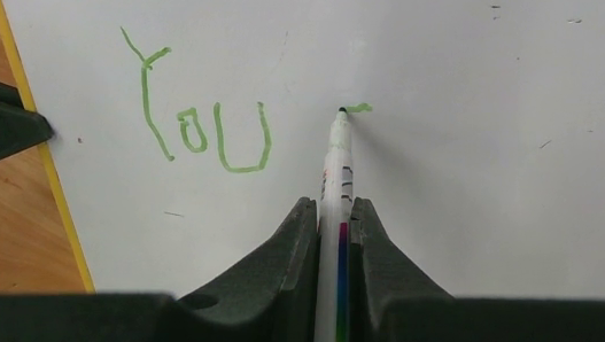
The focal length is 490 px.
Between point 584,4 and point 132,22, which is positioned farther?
point 132,22

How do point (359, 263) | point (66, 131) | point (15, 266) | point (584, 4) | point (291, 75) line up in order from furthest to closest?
point (15, 266) → point (66, 131) → point (291, 75) → point (584, 4) → point (359, 263)

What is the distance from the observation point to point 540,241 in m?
0.200

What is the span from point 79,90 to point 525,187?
199 mm

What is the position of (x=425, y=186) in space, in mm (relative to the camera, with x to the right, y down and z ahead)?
(52, 6, 202)

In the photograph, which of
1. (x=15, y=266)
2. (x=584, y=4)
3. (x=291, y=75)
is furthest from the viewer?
(x=15, y=266)

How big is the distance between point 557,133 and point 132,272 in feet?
0.778

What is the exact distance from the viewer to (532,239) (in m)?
0.200

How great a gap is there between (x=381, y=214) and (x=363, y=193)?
1.3 centimetres

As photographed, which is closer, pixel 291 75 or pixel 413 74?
pixel 413 74

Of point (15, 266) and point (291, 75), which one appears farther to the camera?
point (15, 266)

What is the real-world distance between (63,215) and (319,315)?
0.222 metres

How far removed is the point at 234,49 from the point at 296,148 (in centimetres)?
5.0

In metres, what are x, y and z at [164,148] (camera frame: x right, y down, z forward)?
(-0.064, -0.011, 0.240)

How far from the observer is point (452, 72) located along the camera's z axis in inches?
6.73

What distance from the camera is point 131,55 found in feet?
0.706

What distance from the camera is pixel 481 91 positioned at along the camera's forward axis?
171 millimetres

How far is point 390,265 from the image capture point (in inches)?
3.64

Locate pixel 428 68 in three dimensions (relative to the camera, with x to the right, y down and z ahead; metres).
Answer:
(0.046, -0.037, 0.173)

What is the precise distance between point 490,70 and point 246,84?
98 mm

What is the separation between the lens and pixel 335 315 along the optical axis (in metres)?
0.109

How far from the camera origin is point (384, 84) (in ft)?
0.605

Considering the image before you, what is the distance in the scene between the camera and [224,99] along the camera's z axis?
0.708ft
